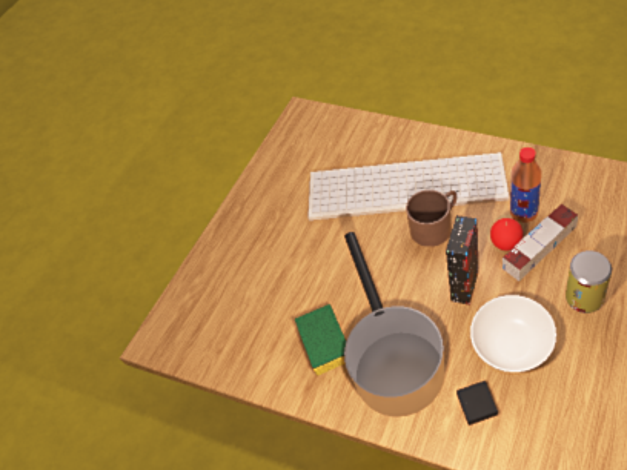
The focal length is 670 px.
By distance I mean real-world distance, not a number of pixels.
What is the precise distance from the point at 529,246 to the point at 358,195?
0.393 meters

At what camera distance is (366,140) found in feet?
5.205

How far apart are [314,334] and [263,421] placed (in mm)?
1021

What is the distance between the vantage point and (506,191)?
1.395m

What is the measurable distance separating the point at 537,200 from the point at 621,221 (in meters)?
0.186

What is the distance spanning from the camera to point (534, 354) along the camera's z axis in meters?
1.176

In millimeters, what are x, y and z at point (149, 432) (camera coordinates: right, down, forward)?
(-504, 622, 2267)

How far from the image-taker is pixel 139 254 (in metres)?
2.716

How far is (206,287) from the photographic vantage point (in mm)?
1433

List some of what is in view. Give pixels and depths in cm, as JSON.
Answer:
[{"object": "keyboard", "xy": [403, 182], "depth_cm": 146.6}, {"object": "box", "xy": [463, 260], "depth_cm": 115.2}, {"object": "sponge", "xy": [321, 338], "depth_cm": 126.2}]

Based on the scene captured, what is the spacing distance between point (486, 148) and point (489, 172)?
9.1cm

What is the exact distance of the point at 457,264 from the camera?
46.09 inches

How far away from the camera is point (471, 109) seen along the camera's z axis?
2.808m

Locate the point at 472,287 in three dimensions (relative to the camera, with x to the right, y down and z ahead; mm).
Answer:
(305, 102, 1264)

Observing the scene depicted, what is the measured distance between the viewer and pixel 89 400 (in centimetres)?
238.6
